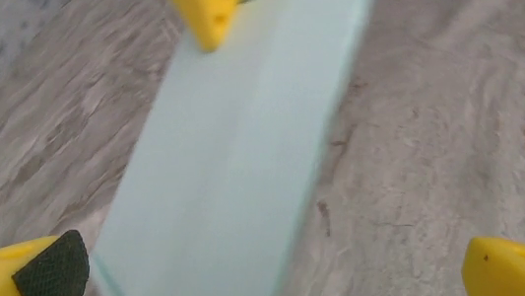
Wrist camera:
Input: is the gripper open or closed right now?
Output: Open, fingers spread apart
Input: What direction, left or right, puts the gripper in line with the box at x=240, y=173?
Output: left
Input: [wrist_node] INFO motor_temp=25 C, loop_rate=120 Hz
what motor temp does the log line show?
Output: The log shows a motor temp of 25 C.
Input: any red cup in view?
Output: No, there's no red cup in view.
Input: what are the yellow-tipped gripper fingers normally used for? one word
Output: Grasping
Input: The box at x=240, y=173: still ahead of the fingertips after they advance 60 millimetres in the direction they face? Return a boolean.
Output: False
